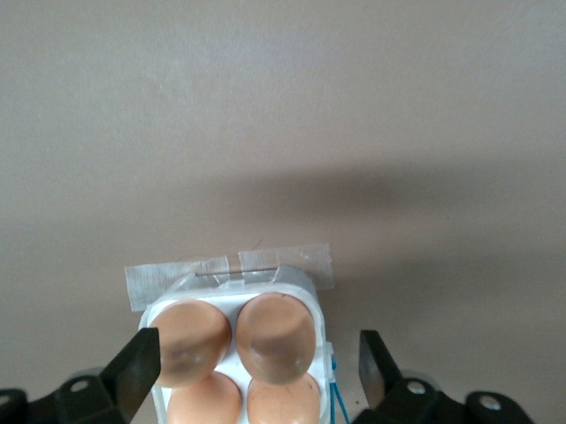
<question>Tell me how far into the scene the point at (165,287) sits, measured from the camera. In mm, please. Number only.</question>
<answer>224</answer>
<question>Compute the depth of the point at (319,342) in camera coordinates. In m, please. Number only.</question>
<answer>0.194</answer>
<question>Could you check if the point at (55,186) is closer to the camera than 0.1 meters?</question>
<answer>Nope</answer>
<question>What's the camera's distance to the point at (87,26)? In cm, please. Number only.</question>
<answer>19.2</answer>
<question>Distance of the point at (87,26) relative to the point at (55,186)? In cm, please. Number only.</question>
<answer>9.7</answer>
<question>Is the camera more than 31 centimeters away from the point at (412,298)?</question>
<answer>Nope</answer>
